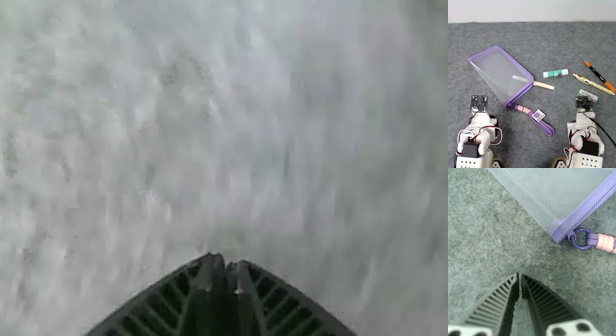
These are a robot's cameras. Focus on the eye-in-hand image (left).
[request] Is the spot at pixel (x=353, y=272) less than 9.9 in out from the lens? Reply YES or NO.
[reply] YES
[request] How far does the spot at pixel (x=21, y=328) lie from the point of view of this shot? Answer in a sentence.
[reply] It's roughly 5.3 in from the lens.
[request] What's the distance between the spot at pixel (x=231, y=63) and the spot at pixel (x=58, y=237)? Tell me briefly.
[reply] Estimated: 2.4 in.
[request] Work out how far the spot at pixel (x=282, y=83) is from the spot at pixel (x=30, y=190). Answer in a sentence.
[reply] It's about 2.7 in.
